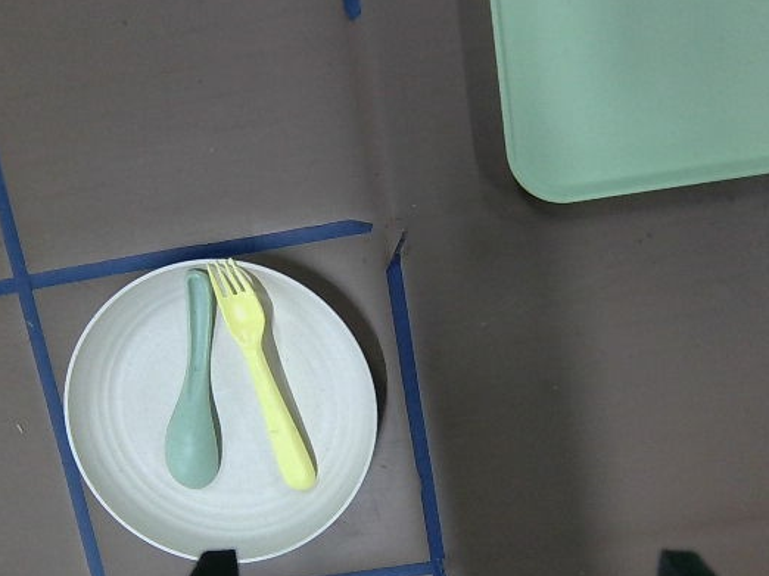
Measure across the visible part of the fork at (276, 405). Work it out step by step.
Real span ~ 15.7 cm
Edges: (223, 261), (308, 488)
Span in the image = sqrt((308 - 223)**2 + (488 - 261)**2) = 242 px
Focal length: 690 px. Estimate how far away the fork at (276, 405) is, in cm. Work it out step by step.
Distance = focal length * real span / span in the image = 690 * 15.7 / 242 = 44.8 cm
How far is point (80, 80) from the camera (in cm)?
42.0
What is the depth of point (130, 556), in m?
0.489
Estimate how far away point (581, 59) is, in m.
0.410
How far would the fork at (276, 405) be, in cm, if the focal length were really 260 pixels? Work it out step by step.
Distance = focal length * real span / span in the image = 260 * 15.7 / 242 = 16.9 cm
